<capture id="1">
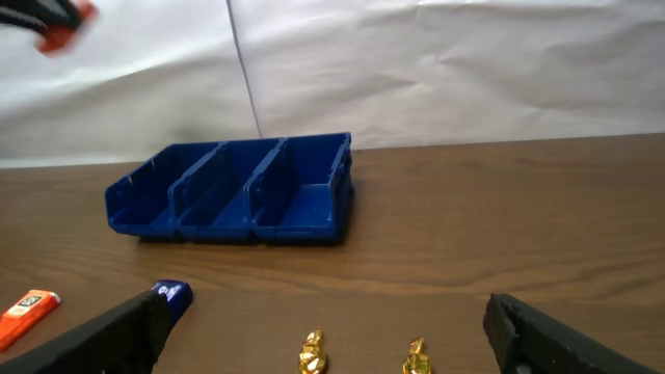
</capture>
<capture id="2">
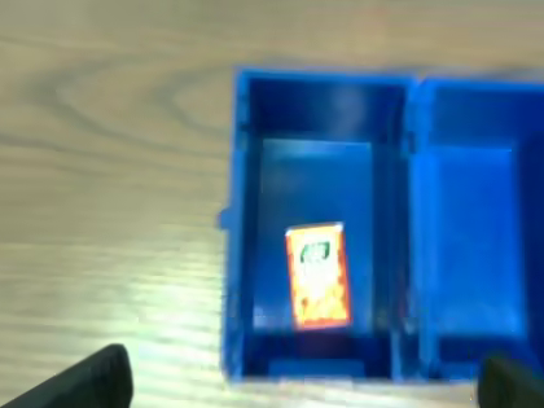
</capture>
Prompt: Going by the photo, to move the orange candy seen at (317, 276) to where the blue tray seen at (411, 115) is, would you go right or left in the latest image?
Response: right

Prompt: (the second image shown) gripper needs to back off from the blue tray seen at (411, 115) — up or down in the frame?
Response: down

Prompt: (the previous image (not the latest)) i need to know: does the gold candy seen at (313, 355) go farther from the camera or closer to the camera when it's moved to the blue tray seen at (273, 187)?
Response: farther

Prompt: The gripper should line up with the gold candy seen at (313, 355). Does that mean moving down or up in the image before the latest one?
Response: down

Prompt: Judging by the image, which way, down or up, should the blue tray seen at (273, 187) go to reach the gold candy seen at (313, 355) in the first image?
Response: down

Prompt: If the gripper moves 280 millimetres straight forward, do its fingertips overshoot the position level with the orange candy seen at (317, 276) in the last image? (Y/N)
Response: Y

